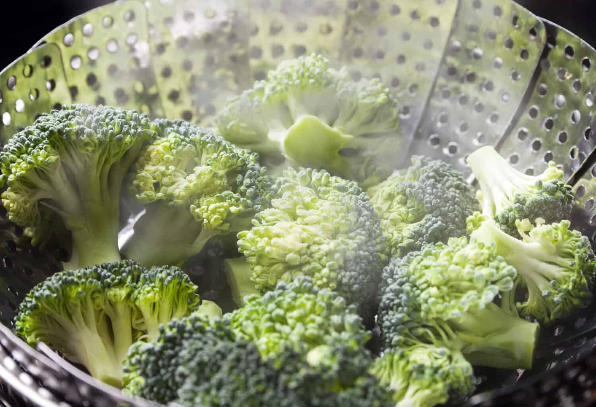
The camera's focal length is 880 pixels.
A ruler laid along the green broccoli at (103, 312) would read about five centimetres.
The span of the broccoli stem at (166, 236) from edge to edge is two centimetres.
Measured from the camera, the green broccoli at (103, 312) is twenty-five centimetres away.
